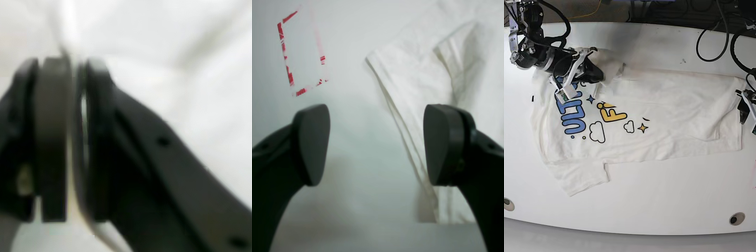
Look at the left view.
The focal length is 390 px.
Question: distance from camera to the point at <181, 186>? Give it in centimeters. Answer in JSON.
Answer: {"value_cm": 7.3}

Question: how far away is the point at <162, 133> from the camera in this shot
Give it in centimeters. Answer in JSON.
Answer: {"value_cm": 9.0}

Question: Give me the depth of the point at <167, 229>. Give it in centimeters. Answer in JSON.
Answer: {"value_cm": 7.4}

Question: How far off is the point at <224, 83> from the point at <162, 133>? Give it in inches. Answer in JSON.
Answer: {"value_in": 4.3}

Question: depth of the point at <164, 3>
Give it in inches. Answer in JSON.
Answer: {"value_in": 7.9}

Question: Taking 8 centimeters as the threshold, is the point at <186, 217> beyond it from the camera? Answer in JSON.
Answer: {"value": false}

